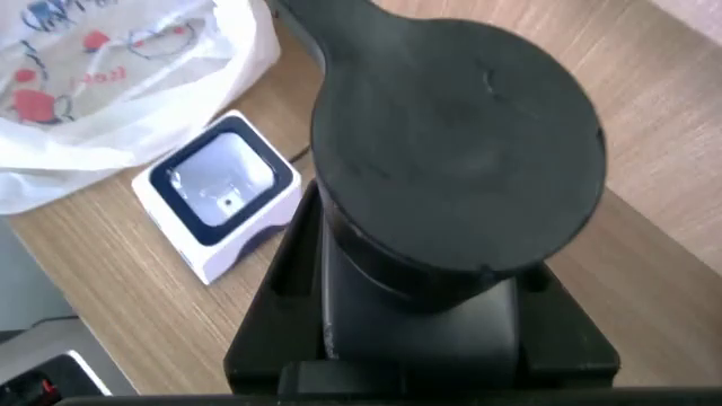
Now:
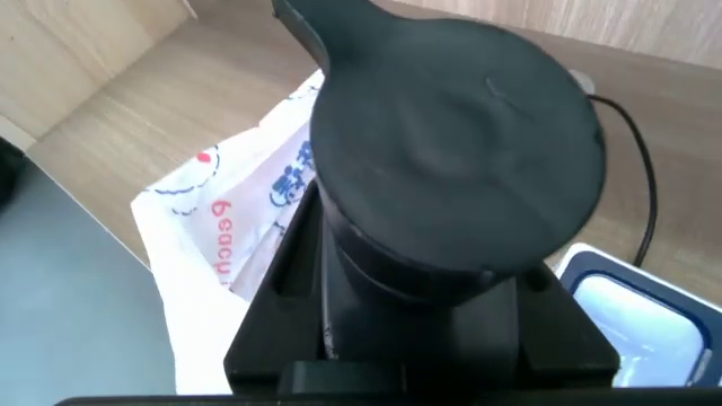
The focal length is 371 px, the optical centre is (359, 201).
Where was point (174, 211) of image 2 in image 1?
out of view
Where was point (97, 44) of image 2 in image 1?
out of view
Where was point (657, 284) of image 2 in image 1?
[265, 148]
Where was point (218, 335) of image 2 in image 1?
out of view
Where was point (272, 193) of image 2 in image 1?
[25, 11]
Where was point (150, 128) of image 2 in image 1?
out of view
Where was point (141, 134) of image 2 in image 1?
out of view
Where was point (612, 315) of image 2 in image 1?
[227, 159]
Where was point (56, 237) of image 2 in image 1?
out of view
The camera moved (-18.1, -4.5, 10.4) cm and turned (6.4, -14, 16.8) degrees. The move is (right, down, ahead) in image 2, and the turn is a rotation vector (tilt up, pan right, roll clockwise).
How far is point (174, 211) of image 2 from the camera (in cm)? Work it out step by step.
In image 1: out of view, so can't triangulate
Depth by eye ≈ 28.9 cm
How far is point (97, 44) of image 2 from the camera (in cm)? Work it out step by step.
In image 1: out of view, so can't triangulate
Depth by eye ≈ 54.3 cm
